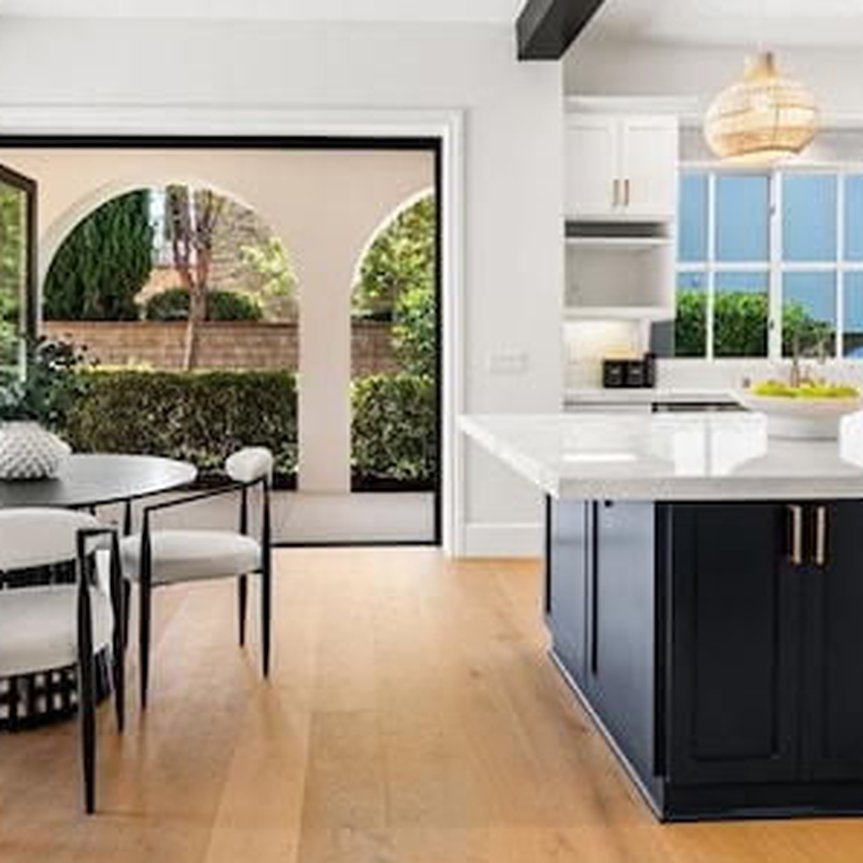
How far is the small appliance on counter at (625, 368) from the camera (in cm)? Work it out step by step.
Endpoints: (601, 371), (656, 371)
Actual size ≈ 30.6 cm
Size in the image = 656 - 601 = 55 px
Focal length ≈ 960 px
Distance = focal length · actual size / size in the image = 960 · 30.6 / 55 = 534.1 cm
